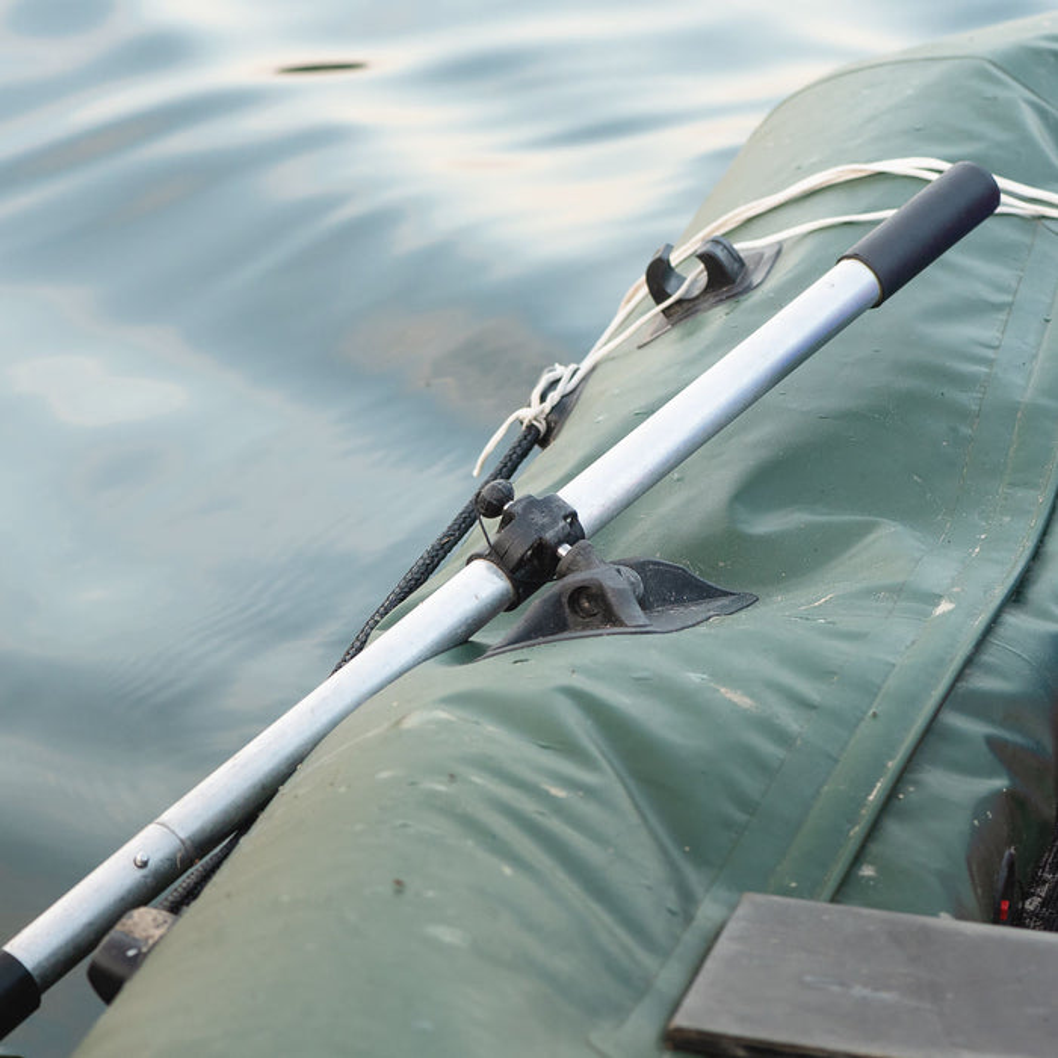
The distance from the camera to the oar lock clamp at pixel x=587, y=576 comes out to 145 cm.
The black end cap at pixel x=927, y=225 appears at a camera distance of 163 cm.
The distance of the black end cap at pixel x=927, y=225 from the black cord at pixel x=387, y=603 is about 50 cm.
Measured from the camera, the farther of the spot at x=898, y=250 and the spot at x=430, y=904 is the spot at x=898, y=250.
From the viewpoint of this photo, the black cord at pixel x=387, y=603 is 173 cm away.
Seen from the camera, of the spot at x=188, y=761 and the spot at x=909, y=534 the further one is the spot at x=188, y=761.
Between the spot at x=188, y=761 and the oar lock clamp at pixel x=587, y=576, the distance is 72 cm.
